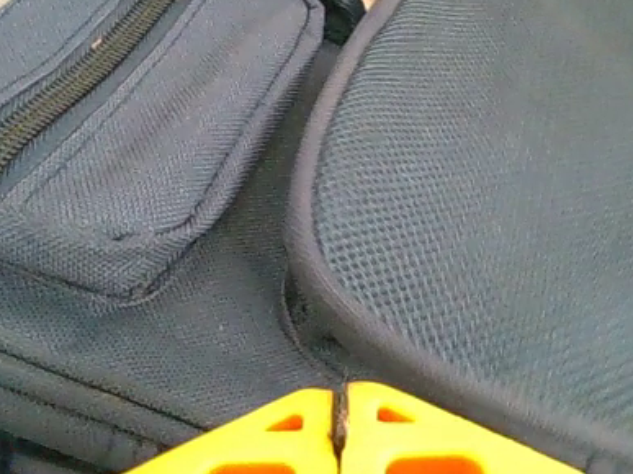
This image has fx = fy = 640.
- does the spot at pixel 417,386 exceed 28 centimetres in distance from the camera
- No.
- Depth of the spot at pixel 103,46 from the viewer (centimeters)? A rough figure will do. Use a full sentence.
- The estimated depth of the spot at pixel 103,46 from the camera is 14 centimetres.
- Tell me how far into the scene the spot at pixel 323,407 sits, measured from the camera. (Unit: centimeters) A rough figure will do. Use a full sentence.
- The estimated depth of the spot at pixel 323,407 from the camera is 8 centimetres.
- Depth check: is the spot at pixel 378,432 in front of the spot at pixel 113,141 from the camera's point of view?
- Yes.
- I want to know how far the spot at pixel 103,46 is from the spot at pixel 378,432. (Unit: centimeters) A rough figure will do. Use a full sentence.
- Taking depth into account, the spot at pixel 103,46 and the spot at pixel 378,432 are 11 centimetres apart.
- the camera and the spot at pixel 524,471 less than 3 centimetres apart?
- No.
